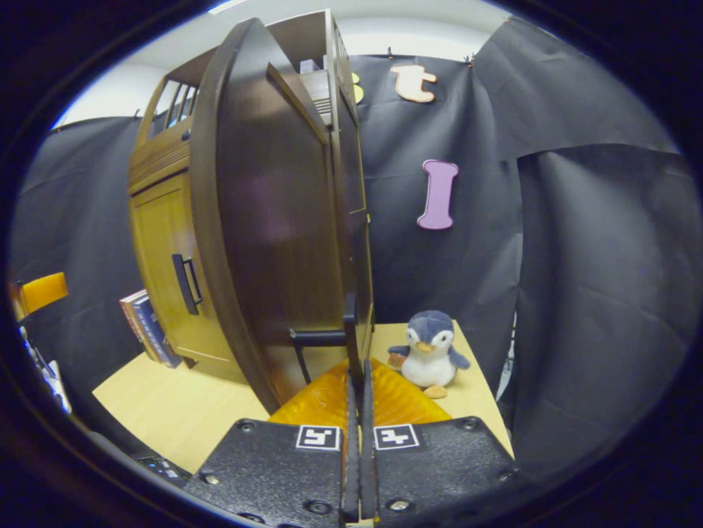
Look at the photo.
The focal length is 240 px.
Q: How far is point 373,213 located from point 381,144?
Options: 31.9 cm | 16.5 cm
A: 31.9 cm
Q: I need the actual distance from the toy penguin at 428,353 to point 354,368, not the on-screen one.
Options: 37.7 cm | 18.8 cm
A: 37.7 cm
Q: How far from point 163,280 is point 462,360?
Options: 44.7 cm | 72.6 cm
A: 72.6 cm
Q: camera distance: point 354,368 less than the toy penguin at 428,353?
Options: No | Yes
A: Yes
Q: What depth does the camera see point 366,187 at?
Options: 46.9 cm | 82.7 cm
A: 82.7 cm
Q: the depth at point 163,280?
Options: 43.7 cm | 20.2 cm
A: 43.7 cm
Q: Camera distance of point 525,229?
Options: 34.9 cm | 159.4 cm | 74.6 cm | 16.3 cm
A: 74.6 cm
